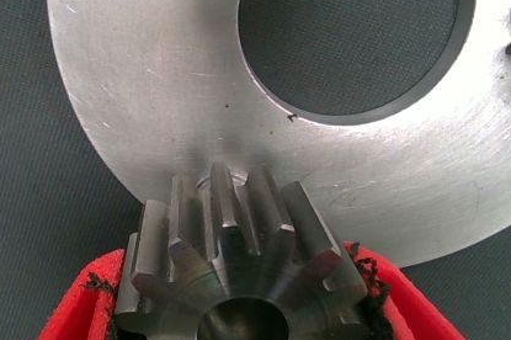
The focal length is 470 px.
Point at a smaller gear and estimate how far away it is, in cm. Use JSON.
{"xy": [235, 313], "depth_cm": 8.3}
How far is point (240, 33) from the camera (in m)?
0.11
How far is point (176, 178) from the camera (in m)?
0.10
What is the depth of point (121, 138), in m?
0.12
